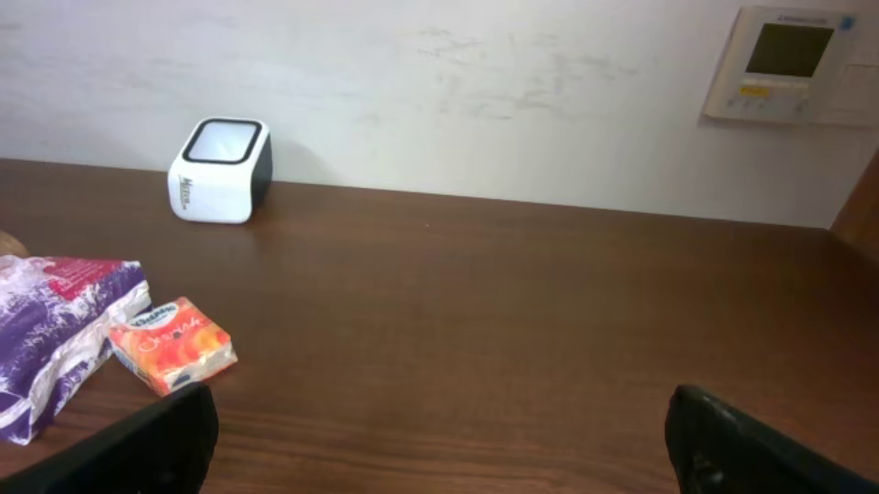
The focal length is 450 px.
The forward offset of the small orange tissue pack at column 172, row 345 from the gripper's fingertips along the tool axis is 6.7in.
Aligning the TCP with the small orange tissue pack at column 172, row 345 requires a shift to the left.
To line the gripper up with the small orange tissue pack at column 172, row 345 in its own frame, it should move 7.0in to the left and 4.5in down.
